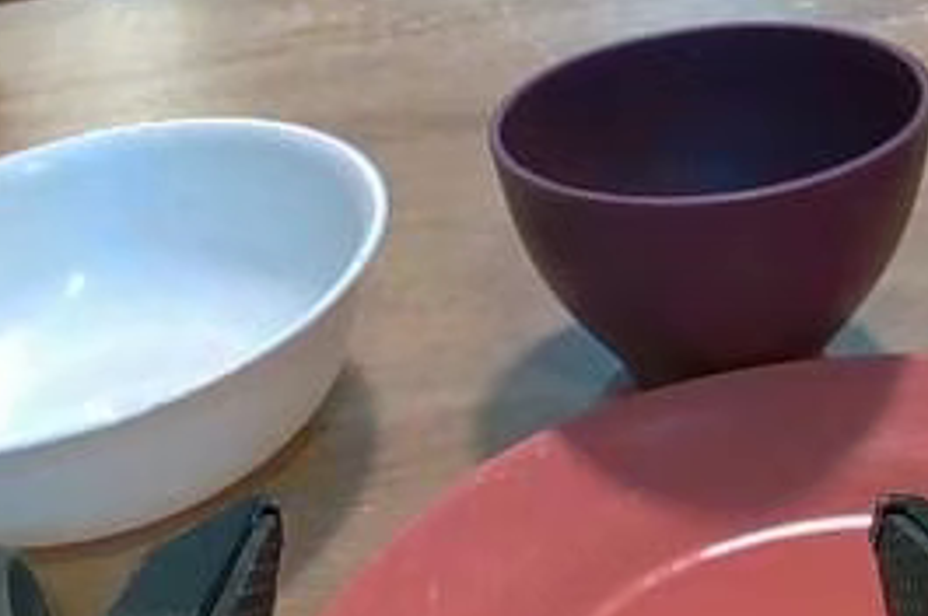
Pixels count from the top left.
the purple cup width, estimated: 8 centimetres
